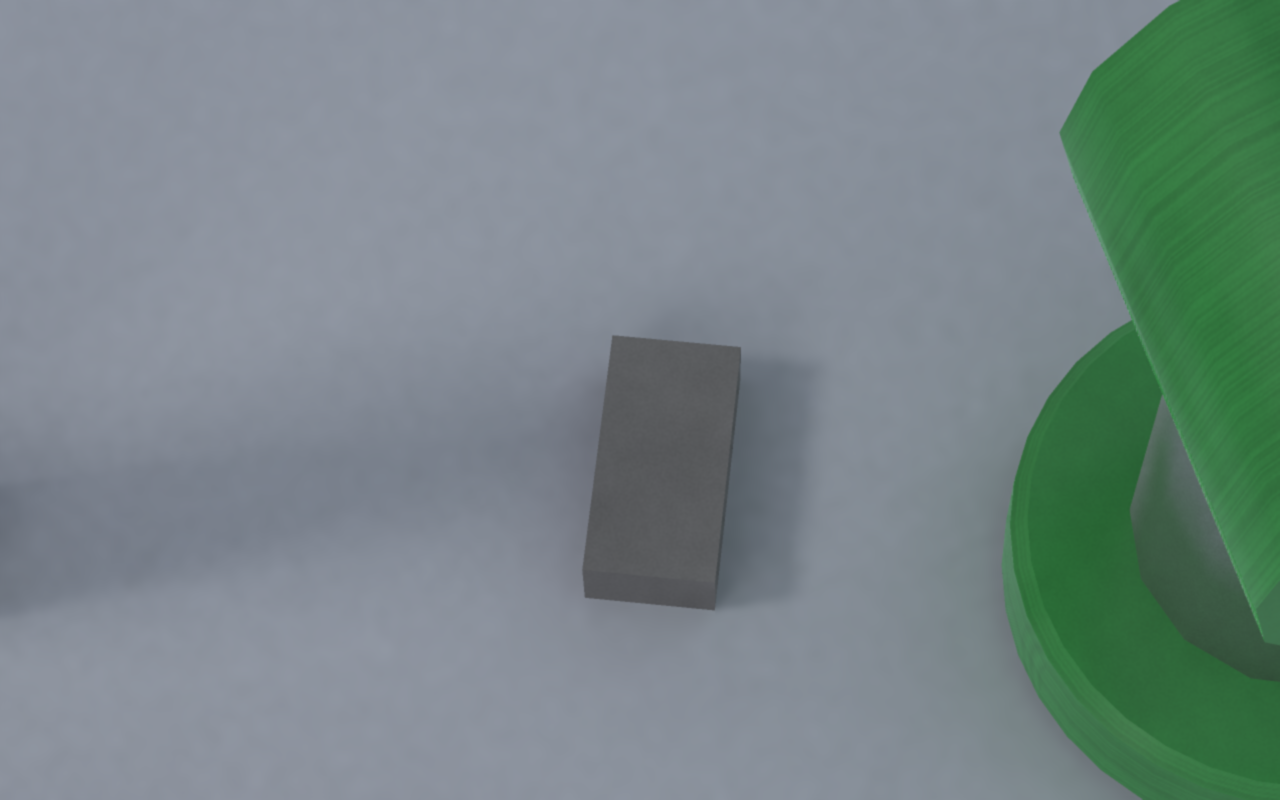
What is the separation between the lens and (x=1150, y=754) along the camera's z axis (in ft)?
2.703

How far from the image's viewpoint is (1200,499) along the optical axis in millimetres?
773

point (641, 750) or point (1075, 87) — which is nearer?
point (641, 750)

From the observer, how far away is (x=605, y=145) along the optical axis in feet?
3.065

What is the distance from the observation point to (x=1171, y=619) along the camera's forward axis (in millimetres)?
834

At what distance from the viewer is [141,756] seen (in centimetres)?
86.3

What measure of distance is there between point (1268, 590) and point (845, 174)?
269mm

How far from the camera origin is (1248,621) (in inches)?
31.59

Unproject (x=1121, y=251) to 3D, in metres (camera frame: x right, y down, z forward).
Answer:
(0.103, -0.032, 0.726)

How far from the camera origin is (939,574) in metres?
0.879

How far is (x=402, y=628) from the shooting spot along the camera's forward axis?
2.873 ft

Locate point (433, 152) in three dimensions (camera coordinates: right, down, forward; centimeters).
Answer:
(-5.7, -6.8, 93.4)

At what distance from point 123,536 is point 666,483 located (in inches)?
5.64

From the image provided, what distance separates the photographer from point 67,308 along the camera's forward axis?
3.007ft

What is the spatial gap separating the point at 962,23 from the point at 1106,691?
0.214 metres

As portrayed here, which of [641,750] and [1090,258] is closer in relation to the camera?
[641,750]

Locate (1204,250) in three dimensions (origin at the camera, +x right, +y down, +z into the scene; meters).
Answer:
(0.116, -0.031, 0.698)

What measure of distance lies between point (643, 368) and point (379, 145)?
0.355 feet

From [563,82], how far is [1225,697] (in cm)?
25.7

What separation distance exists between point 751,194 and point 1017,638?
0.488ft
